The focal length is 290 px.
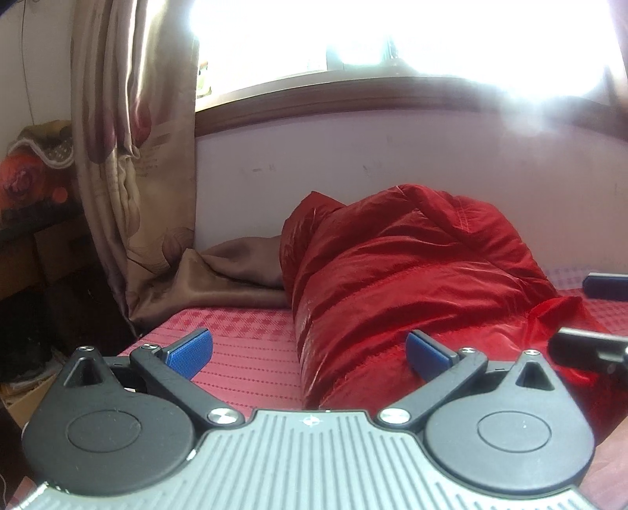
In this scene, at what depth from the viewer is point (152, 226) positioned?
2.008 feet

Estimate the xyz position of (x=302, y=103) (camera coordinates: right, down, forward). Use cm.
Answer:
(-1.4, -32.4, 53.4)

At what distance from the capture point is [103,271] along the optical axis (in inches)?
26.79

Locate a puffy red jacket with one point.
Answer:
(412, 274)

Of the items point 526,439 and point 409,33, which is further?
point 409,33

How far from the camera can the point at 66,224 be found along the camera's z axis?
1.928 feet

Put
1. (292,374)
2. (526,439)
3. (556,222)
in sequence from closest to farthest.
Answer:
(526,439), (292,374), (556,222)

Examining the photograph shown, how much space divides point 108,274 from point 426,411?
31.65 inches

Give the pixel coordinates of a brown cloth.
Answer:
(235, 270)

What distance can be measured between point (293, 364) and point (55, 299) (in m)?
0.71

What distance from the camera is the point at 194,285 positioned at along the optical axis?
1.779 ft

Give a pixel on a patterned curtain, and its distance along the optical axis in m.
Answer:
(133, 156), 0.569 m

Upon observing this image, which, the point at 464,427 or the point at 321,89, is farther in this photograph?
the point at 321,89

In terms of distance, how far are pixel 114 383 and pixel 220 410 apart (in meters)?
0.04

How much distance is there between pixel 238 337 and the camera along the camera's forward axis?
1.346 ft

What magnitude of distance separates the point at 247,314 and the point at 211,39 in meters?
0.73

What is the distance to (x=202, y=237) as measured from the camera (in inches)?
28.06

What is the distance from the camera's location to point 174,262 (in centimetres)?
66.0

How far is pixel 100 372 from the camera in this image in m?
0.07

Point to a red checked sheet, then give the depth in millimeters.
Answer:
(243,353), 373 millimeters

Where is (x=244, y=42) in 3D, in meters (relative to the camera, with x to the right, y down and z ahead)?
(-0.166, -0.570, 0.591)

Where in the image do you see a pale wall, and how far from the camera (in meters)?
[392, 156], 0.523 meters
